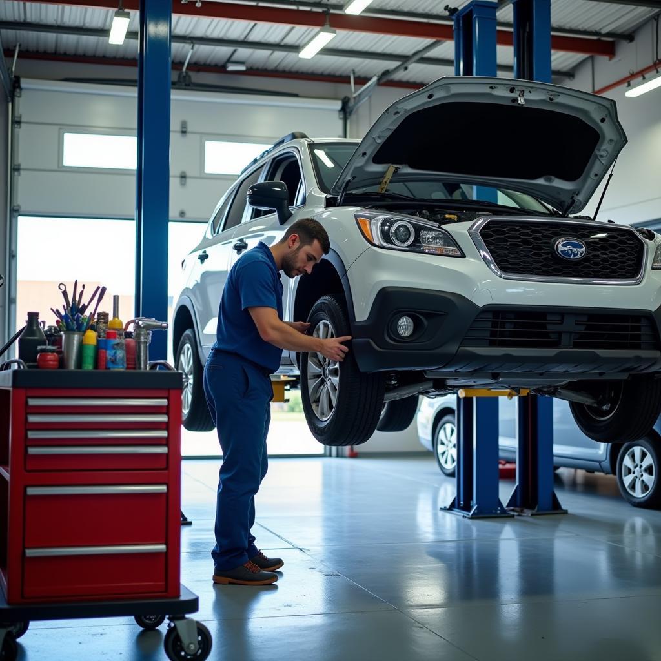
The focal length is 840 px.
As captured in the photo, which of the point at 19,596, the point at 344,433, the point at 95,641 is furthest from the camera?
the point at 344,433

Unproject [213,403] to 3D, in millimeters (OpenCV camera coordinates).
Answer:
(-574, 359, 4133)

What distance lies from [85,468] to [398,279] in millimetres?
1397

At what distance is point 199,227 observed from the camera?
1191 cm

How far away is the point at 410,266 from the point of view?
133 inches

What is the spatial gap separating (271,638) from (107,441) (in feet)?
3.45

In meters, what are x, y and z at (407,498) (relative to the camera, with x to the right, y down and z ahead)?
(0.69, 1.50, 7.55)

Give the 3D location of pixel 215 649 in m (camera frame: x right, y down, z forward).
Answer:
(-0.42, 1.16, 3.07)

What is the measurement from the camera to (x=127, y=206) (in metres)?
11.4

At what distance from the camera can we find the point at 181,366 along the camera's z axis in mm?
6355

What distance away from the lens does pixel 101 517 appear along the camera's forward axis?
2.74 metres

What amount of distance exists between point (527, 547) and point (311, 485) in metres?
3.61

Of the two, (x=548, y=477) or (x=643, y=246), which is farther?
(x=548, y=477)

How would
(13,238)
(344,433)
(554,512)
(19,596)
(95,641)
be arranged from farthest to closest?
(13,238)
(554,512)
(344,433)
(95,641)
(19,596)

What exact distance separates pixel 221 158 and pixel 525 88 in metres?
8.52

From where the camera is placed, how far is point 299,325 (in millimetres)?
3953

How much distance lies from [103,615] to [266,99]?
402 inches

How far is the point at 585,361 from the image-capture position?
3549mm

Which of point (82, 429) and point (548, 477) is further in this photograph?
point (548, 477)

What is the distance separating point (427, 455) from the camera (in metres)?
12.4

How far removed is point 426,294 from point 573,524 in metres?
3.47

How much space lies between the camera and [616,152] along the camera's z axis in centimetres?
423
